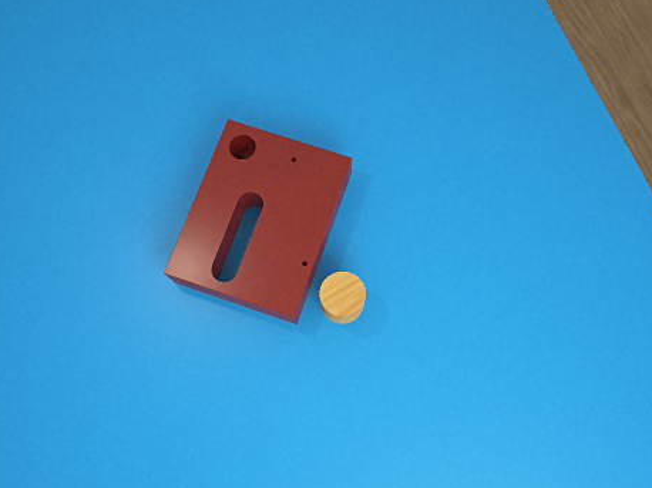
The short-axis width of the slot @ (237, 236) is 26 millimetres.
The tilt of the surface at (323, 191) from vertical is 90°.
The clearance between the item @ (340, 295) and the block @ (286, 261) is 14 millimetres.
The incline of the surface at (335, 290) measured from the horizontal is 0°.
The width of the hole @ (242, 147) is 27 millimetres.
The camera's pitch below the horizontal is 73°.
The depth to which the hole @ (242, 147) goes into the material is 29 millimetres.
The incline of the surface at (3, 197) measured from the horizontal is 0°.
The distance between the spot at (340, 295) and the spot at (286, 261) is 62 millimetres.
